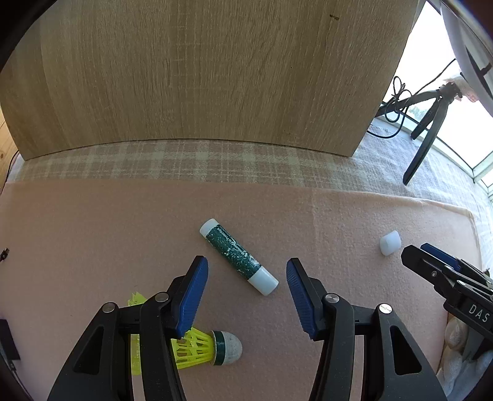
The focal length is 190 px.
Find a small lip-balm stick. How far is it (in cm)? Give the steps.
Location: (213, 231)
Edges: (204, 223), (272, 290)
Size in pixels = sqrt((272 - 204)**2 + (290 - 223)**2) = 95 px
Actual size ~ 7.0 cm
Distance from the camera = focal length * actual size / size in pixels = 190 * 7.0 / 95 = 14.0 cm
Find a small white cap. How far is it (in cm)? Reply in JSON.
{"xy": [391, 242], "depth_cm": 15.6}
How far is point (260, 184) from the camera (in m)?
0.175
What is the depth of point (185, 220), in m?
0.153
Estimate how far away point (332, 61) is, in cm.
11.5
